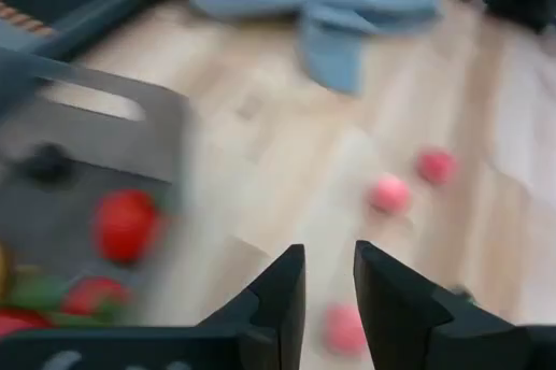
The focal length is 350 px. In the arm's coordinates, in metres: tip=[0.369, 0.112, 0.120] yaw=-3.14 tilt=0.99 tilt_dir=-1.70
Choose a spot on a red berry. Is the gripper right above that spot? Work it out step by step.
Red berry: at (126, 224)
Where the gripper would land: (273, 348)
Offset right in the image ≈ -0.091 m
Offset up in the image ≈ 0.054 m
Image right, in the arm's axes = (cos(yaw), sin(yaw)) = (cos(-3.14), sin(-3.14)) = (-1.000, -0.002)
Image up, in the arm's axes = (-sin(yaw), cos(yaw)) = (0.002, -1.000)
Move = offset right × image right + offset up × image up = -0.091 × (-1.000, -0.002) + 0.054 × (0.002, -1.000) = (0.091, -0.054) m
Goal = tip + move = (0.369, 0.112) + (0.091, -0.054) = (0.460, 0.058) m
Length of the move = √(0.091² + (-0.054)²) = 0.106 m
Lined up (within 0.02 m)? 0.106 ≥ 0.02, so no
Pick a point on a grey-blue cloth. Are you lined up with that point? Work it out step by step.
Grey-blue cloth: at (337, 20)
Where the gripper would land: (273, 348)
Offset right in the image ≈ 0.044 m
Offset up in the image ≈ 0.300 m
Image right, in the arm's axes = (cos(yaw), sin(yaw)) = (cos(-3.14), sin(-3.14)) = (-1.000, -0.002)
Image up, in the arm's axes = (-sin(yaw), cos(yaw)) = (0.002, -1.000)
Move = offset right × image right + offset up × image up = 0.044 × (-1.000, -0.002) + 0.300 × (0.002, -1.000) = (-0.043, -0.300) m
Goal = tip + move = (0.369, 0.112) + (-0.043, -0.300) = (0.326, -0.188) m
Length of the move = √((-0.043)² + (-0.300)²) = 0.303 m
Lined up (within 0.02 m)? 0.303 ≥ 0.02, so no
